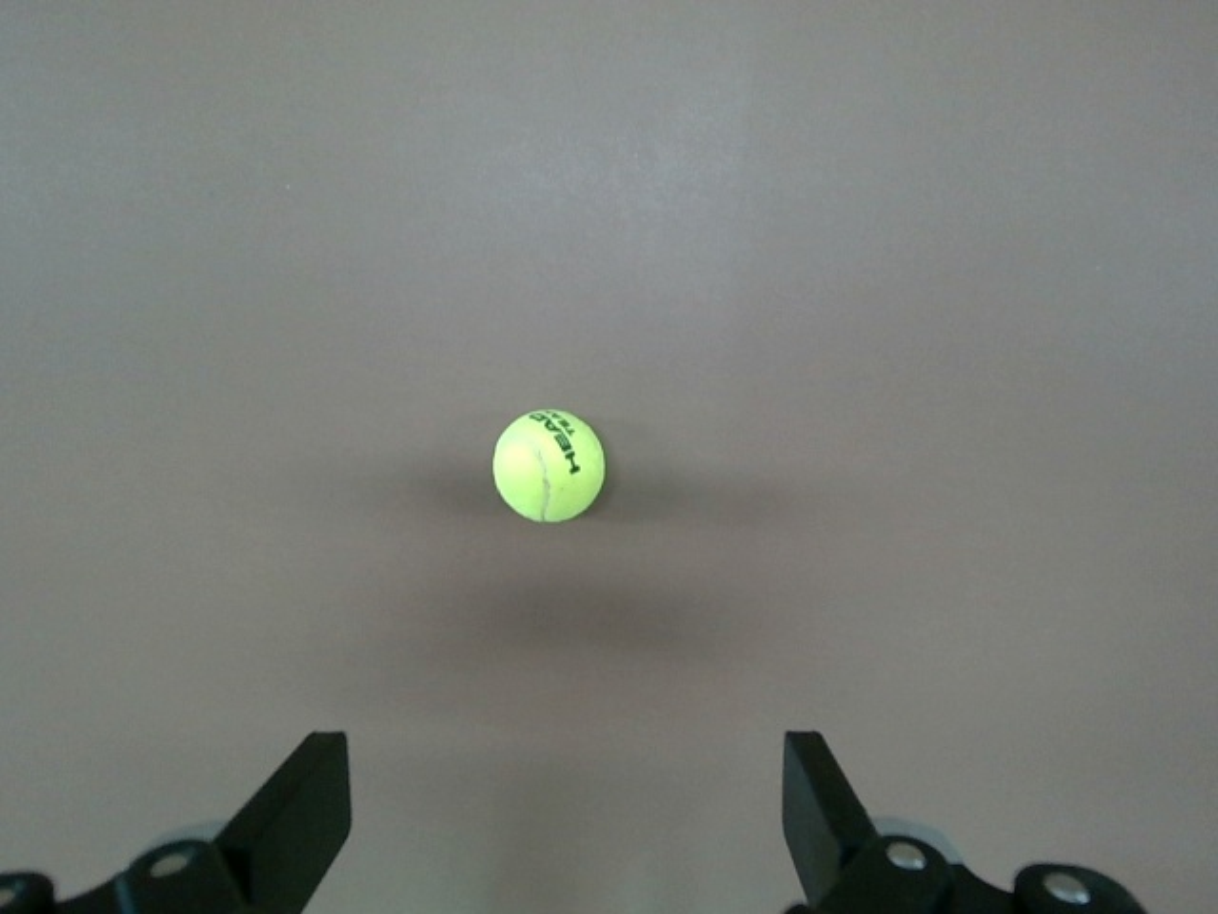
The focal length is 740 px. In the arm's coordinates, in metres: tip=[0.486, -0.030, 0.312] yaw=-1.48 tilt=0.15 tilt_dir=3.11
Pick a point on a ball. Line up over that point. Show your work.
Ball: at (547, 456)
Going straight down, the gripper lands at: (606, 457)
Gap right in the picture ≈ -0.032 m
Gap up in the picture ≈ 0.007 m
Picture right, in the arm's axes = (cos(yaw), sin(yaw)) = (cos(-1.48), sin(-1.48)) = (0.091, -0.996)
Picture up, in the arm's axes = (-sin(yaw), cos(yaw)) = (0.996, 0.091)
Move = gap right × picture right + gap up × picture up = -0.032 × (0.091, -0.996) + 0.007 × (0.996, 0.091) = (0.004, 0.033) m
Target = tip + move = (0.486, -0.030) + (0.004, 0.033) = (0.490, 0.003) m
Distance to move = √(0.004² + 0.033²) = 0.033 m
Lined up already (within 0.02 m)? 0.033 ≥ 0.02, so no
